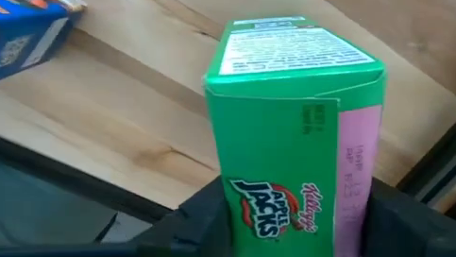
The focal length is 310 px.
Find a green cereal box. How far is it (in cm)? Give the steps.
Position in the image: (289, 139)
Opposite edges: (218, 154), (376, 149)
Size in pixels = sqrt((376 - 218)**2 + (154 - 149)**2) = 158 px
True size ~ 4.0 cm
Distance from the camera = focal length * true size / size in pixels = 310 * 4.0 / 158 = 7.8 cm
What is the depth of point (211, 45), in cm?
18.5
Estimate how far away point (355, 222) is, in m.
0.086
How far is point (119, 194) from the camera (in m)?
0.230
